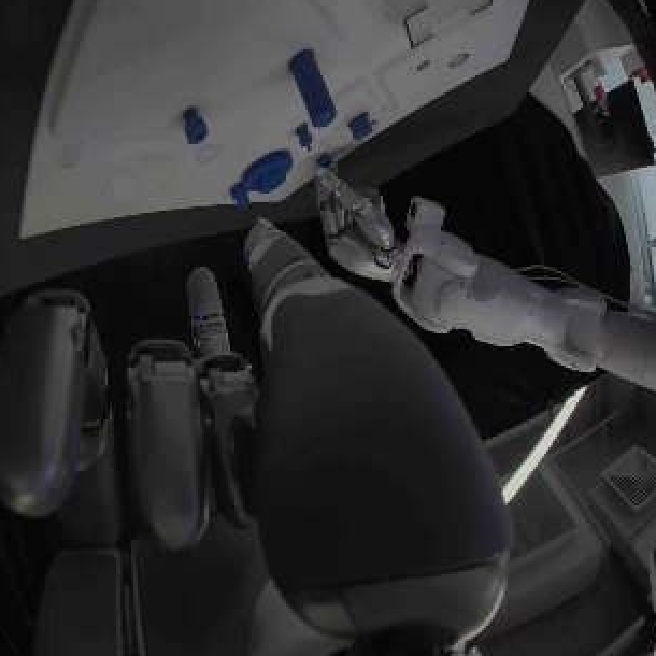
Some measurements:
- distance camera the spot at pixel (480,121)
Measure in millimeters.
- 574 mm
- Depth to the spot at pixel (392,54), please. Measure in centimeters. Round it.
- 21 cm
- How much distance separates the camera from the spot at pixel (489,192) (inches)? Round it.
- 44 in
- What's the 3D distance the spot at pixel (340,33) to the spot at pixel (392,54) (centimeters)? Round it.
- 7 cm
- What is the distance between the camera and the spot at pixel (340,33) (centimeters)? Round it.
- 16 cm
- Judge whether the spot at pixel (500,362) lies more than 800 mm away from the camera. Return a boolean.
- true
